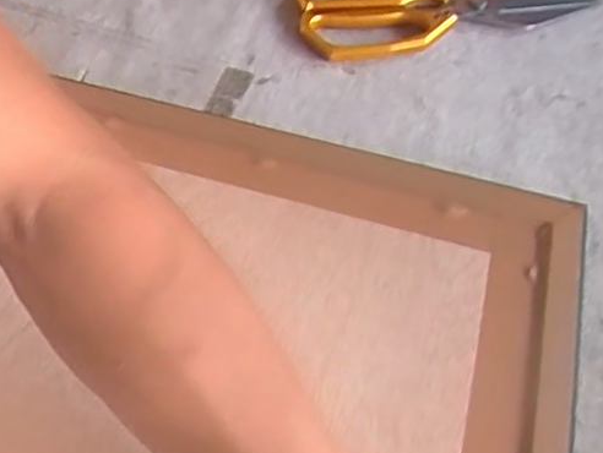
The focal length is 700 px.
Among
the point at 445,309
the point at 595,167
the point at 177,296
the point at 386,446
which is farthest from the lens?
the point at 595,167

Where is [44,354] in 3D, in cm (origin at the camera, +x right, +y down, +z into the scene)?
(-13.4, 6.7, 36.3)

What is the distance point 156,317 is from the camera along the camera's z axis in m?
0.25

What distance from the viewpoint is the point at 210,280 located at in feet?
0.88

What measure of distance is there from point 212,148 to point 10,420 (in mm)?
194

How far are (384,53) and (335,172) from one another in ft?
0.41

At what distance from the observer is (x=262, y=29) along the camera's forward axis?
0.53 metres

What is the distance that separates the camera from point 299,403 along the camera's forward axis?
0.897 ft

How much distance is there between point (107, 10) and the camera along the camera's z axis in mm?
526

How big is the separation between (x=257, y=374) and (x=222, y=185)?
180mm

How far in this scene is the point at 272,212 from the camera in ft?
1.37

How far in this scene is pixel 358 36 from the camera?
0.53 metres

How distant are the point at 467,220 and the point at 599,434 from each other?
0.13 metres

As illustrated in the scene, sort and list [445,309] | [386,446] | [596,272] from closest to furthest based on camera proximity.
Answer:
1. [386,446]
2. [445,309]
3. [596,272]

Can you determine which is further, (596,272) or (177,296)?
(596,272)

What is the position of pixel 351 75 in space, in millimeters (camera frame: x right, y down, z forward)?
(35, -108, 497)

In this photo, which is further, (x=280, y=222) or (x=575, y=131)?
(x=575, y=131)

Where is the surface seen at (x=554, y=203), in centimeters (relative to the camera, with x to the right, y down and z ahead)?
(14.9, -1.4, 42.3)

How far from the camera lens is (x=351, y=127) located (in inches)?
18.76

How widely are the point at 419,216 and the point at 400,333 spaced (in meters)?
0.08

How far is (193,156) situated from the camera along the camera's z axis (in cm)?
43.2

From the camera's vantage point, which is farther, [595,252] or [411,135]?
[411,135]

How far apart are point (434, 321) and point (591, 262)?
11.4cm
